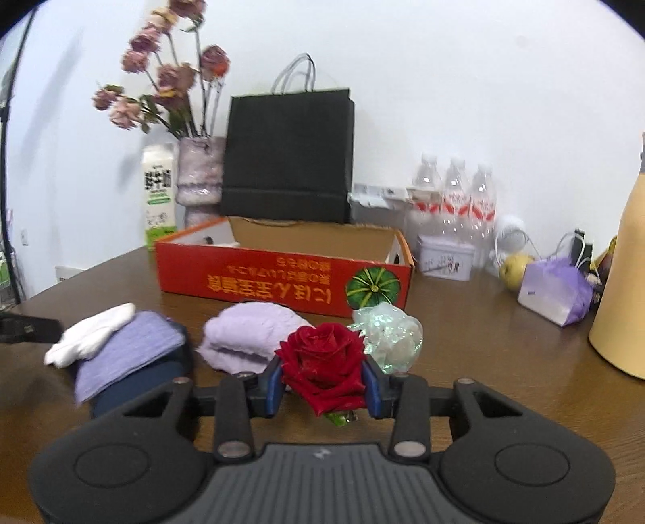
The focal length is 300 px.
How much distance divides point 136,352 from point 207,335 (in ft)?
0.20

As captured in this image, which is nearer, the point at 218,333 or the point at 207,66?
the point at 218,333

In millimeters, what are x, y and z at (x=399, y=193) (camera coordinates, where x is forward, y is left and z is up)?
(472, -126, 163)

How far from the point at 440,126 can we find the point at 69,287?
0.78 metres

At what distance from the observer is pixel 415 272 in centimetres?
52.5

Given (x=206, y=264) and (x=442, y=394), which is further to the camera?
(x=206, y=264)

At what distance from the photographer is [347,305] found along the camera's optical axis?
0.34 metres

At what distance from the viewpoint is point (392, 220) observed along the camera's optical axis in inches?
20.83

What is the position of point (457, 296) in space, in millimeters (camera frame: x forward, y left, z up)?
(429, -205, -10)

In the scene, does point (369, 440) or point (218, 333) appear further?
point (218, 333)

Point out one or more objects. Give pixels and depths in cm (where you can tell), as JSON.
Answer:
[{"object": "tin", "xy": [444, 262], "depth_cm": 50.3}, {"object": "clear iridescent wrapper", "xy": [389, 337]}, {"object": "pear", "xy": [514, 270], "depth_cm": 44.0}, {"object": "wooden table", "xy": [484, 363], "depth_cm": 26.7}, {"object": "purple pouch", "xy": [556, 290], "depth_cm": 34.8}, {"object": "red rose", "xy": [323, 363], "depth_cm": 12.9}]

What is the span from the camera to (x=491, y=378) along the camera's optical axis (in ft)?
0.80

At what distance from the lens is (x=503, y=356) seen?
0.28 meters

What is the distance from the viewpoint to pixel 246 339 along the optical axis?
207 millimetres

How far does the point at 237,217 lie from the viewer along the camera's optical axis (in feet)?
1.84

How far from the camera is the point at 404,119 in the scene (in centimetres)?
54.9

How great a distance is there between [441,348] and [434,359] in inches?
0.99

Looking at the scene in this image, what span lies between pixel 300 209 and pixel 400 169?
9.43 inches
